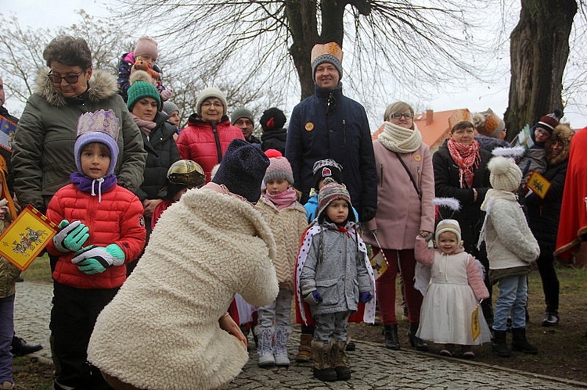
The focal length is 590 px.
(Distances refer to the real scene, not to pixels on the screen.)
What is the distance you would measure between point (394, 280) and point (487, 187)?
166 cm

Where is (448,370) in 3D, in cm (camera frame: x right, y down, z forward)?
(125, 141, 472)

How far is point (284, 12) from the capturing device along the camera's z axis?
574 inches

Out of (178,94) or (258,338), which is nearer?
(258,338)

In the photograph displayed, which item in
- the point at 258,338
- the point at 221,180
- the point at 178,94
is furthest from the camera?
the point at 178,94

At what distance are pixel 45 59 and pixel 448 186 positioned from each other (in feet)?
13.6

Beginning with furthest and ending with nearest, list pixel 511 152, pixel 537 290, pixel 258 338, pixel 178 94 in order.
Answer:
pixel 178 94, pixel 537 290, pixel 511 152, pixel 258 338

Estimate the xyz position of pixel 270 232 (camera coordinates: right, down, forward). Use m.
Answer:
(-0.10, 0.17, 2.62)

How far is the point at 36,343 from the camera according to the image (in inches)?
214

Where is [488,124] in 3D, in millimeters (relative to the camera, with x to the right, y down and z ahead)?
(2590, -934, 7801)

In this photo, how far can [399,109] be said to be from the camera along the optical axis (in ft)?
19.2

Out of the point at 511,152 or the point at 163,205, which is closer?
the point at 163,205

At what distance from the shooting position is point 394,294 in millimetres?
5543

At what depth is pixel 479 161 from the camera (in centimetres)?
635

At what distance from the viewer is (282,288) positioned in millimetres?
4867

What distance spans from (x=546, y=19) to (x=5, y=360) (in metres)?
9.70

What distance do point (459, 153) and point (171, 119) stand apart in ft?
10.7

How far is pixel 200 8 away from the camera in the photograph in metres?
14.3

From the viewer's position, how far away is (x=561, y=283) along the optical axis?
964 centimetres

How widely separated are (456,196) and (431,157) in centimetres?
52

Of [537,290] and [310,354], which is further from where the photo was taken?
[537,290]

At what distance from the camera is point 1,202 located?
4012mm

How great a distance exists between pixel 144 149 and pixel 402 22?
1095cm
